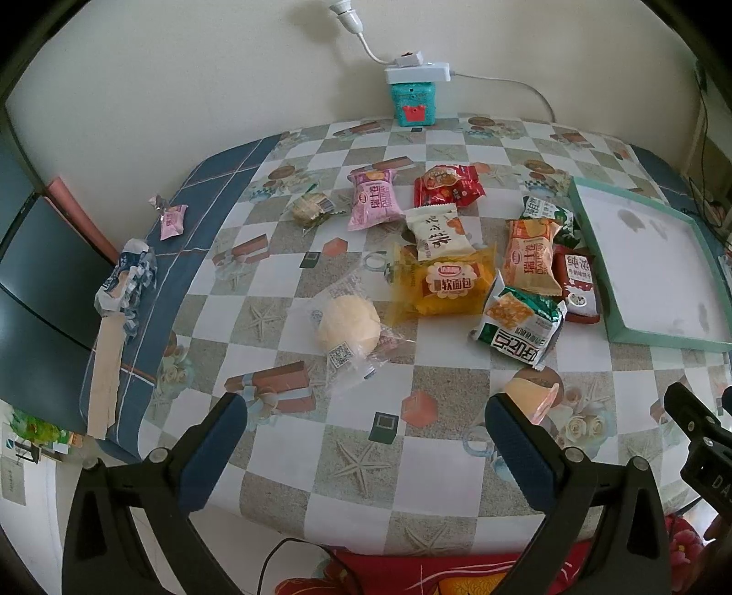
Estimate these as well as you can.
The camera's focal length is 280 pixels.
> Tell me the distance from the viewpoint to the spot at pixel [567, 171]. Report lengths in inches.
Looks like 12.4 inches.
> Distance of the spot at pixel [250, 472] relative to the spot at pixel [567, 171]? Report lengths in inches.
I'd say 22.4 inches.
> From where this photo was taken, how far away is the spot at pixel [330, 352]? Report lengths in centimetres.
It's about 21.4 centimetres away.
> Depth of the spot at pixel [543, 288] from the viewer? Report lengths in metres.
Approximately 0.209 metres.
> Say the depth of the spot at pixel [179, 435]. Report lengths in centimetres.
About 23.8 centimetres from the camera.
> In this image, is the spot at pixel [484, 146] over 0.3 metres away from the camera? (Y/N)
Y.
